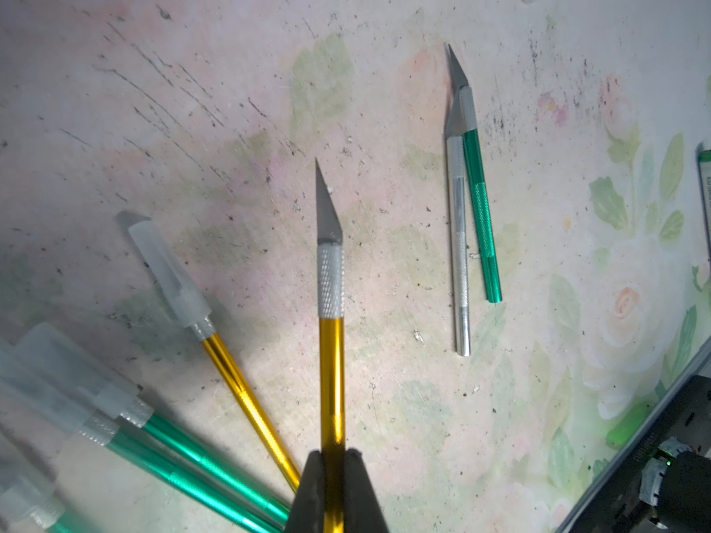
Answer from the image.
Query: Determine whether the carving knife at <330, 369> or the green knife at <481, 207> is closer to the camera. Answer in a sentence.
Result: For the carving knife at <330, 369> versus the green knife at <481, 207>, closer to the camera is the carving knife.
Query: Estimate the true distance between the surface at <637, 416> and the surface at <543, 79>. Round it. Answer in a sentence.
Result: The 3D distance between the surface at <637, 416> and the surface at <543, 79> comes to 27 cm.
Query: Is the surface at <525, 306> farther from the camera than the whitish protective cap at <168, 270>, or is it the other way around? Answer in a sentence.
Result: Of the pair the surface at <525, 306> and the whitish protective cap at <168, 270>, the one farther out is the surface at <525, 306>.
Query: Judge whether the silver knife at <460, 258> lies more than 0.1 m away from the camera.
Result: Yep
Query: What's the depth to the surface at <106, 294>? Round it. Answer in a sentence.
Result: The surface at <106, 294> sits 11 cm from the camera.
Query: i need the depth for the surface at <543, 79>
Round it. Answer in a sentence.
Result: The range from the camera to the surface at <543, 79> is 19 cm.
